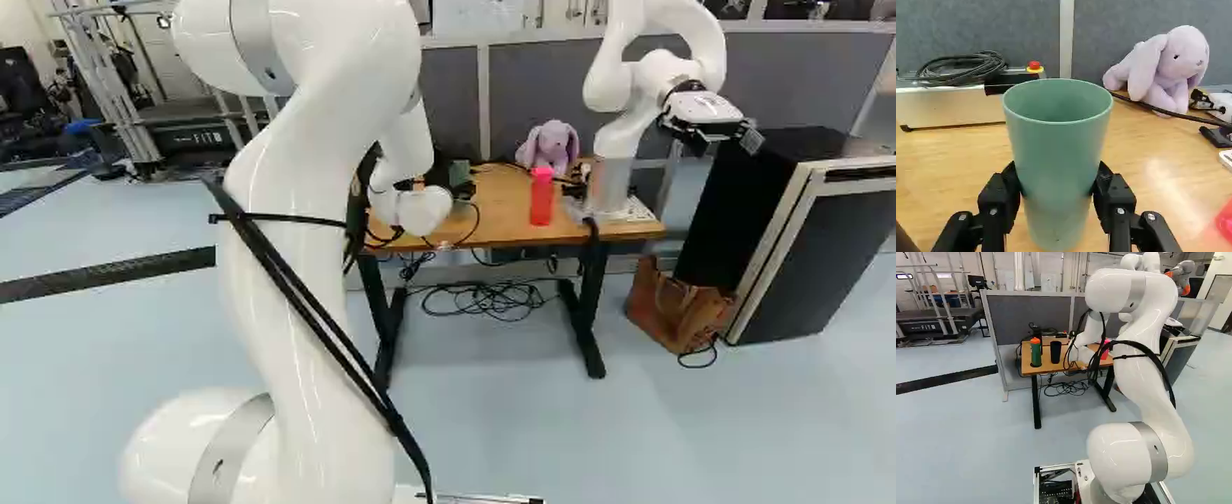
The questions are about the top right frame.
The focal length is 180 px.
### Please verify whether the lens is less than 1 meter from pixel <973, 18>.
Yes.

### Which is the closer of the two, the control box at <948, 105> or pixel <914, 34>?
The control box at <948, 105>.

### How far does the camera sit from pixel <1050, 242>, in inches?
Roughly 6.7 inches.

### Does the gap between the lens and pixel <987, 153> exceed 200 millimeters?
Yes.

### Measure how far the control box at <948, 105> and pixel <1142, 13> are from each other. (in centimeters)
Roughly 62.5 centimeters.

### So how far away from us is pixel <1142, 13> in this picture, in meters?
Roughly 0.595 meters.

